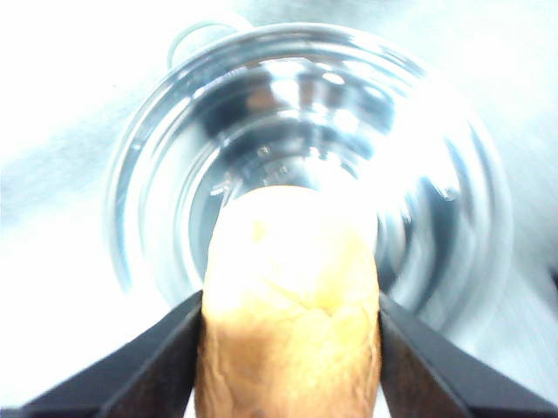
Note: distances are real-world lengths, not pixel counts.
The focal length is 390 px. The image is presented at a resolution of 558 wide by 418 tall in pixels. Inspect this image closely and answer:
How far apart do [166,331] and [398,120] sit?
21.3 cm

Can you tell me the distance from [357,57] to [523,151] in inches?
8.17

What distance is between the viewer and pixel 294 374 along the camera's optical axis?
0.09 m

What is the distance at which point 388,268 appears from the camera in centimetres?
29.0

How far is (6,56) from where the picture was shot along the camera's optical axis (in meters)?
0.41

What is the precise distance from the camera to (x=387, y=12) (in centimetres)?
38.9

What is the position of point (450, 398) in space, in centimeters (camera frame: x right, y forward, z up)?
(2.9, 7.0, -3.4)

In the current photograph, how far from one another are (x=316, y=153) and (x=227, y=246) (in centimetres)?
22.8

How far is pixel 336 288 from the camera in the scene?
3.63 inches

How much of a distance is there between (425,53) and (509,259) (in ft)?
0.67

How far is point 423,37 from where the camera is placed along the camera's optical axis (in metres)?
0.38

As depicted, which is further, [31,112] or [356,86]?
[31,112]

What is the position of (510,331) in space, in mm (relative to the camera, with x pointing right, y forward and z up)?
(189, 334, -104)

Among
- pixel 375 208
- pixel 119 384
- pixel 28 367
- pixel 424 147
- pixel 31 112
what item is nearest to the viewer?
pixel 119 384

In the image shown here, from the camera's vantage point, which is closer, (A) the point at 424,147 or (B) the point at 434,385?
(B) the point at 434,385

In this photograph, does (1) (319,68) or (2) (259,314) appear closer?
(2) (259,314)

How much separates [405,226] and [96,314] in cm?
28.0

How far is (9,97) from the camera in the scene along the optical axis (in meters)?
0.40

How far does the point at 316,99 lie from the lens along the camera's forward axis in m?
0.28

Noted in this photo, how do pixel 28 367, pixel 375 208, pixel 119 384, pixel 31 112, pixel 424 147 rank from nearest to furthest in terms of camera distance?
pixel 119 384
pixel 424 147
pixel 375 208
pixel 28 367
pixel 31 112

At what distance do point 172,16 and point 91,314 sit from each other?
0.30 meters

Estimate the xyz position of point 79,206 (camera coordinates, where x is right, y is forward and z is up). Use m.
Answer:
(-0.195, 0.375, 0.001)

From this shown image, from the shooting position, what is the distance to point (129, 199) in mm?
255
